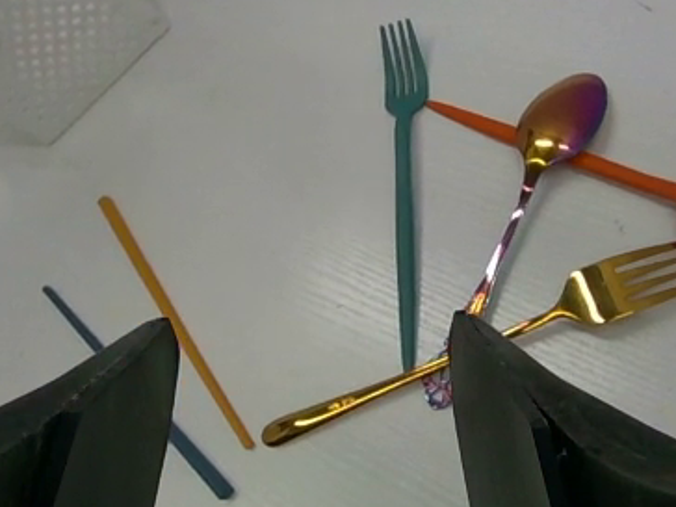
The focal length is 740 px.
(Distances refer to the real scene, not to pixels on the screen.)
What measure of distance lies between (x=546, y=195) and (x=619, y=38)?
3.16 inches

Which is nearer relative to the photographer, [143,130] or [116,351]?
[116,351]

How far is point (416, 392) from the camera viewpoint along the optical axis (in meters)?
0.32

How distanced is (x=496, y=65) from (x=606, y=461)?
0.993ft

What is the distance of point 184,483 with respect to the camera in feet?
1.18

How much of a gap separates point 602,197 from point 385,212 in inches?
3.94

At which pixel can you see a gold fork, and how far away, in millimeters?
(565,309), 288 millimeters

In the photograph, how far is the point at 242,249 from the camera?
388mm

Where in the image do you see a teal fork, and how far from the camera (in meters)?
[400,195], 0.349 meters

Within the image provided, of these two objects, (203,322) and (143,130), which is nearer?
(203,322)

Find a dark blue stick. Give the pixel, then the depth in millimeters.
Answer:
(203, 467), 356 millimeters

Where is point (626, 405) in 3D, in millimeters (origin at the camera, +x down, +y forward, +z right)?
(58, 281, 110)

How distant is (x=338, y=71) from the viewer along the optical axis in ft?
1.29

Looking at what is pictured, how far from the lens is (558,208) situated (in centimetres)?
31.7

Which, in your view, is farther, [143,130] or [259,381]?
[143,130]

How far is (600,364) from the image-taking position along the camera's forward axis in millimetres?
290

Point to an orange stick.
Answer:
(171, 318)

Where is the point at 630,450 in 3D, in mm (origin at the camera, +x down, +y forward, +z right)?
(21, 79, 32)

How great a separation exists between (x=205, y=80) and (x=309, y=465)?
0.23 meters

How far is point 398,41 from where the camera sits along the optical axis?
380mm

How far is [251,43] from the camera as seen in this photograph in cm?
43.1

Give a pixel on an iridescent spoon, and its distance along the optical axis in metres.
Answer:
(556,121), 0.313 metres
